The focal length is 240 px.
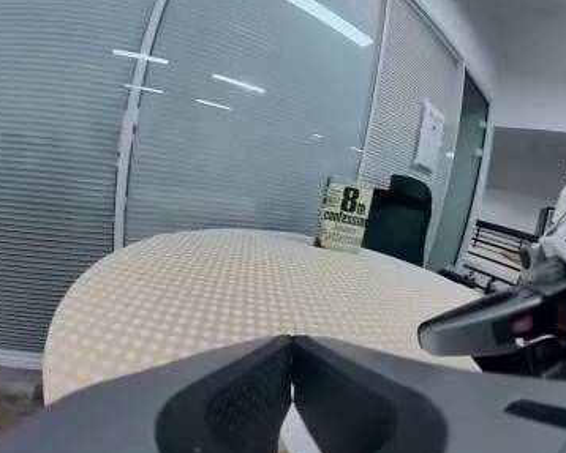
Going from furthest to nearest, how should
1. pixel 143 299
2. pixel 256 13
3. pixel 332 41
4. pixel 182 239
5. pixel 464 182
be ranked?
pixel 464 182
pixel 332 41
pixel 256 13
pixel 182 239
pixel 143 299

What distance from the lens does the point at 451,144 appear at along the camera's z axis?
171.6 cm

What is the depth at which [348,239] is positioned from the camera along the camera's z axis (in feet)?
2.732

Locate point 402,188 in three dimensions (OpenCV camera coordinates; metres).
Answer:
(0.667, -0.211, 1.241)

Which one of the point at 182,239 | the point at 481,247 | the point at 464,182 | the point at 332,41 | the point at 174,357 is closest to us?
the point at 174,357

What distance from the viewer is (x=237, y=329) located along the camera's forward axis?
1.066ft

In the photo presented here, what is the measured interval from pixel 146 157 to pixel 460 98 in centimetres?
237.1

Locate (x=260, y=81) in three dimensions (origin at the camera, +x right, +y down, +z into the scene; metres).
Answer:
(-0.094, -0.589, 0.871)

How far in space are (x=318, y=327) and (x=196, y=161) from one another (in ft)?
2.419

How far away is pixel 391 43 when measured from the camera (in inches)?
44.67

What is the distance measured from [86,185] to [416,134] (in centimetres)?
182.7

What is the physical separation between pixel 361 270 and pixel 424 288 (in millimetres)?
192

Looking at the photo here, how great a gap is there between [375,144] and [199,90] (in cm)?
96.6

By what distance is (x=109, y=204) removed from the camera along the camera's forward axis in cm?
73.3

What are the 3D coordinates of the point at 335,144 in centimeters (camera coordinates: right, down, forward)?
(26.4, -41.0, 113.4)

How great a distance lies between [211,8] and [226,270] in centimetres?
95.4

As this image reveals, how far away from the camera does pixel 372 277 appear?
64.0cm

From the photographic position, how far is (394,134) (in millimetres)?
1325

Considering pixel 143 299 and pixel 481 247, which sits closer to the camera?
pixel 143 299

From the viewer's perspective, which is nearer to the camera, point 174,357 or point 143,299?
point 174,357

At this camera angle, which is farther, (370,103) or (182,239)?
(370,103)

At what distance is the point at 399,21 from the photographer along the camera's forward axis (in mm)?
1120

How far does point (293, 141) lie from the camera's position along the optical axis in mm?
1018
